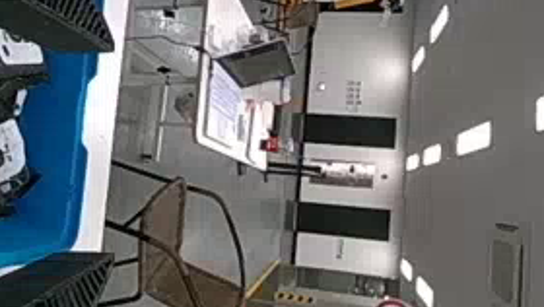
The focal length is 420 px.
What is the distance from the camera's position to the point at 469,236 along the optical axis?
517.7 centimetres

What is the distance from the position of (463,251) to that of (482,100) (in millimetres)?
1900

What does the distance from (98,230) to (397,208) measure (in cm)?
955.3

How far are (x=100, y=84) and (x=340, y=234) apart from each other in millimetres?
9644

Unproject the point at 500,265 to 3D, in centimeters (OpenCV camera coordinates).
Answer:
(216.4, 106.2, 405.1)

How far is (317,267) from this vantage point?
10.05 metres

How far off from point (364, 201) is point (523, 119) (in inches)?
236.33

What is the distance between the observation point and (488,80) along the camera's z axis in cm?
489.2

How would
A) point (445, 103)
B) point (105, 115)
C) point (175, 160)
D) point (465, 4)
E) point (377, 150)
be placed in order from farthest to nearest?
1. point (377, 150)
2. point (445, 103)
3. point (465, 4)
4. point (175, 160)
5. point (105, 115)

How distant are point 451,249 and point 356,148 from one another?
3989 mm

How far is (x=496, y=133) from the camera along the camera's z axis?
4.55 metres

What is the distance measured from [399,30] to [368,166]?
119.06 inches

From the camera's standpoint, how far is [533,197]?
3.60 metres

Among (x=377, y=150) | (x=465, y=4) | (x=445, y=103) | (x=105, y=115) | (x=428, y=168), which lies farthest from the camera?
(x=377, y=150)

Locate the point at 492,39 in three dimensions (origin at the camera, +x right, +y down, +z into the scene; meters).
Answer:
(2.507, -1.297, 4.833)

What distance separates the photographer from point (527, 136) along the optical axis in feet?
12.45

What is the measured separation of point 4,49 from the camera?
1.226ft

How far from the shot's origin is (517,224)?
12.615 ft

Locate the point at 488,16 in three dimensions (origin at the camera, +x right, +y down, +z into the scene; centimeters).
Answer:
(256.9, -163.0, 503.5)

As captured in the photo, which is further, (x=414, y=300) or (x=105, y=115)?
(x=414, y=300)

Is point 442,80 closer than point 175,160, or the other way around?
point 175,160

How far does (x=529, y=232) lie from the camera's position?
3.60 meters

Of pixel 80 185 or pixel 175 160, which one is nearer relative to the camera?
pixel 80 185
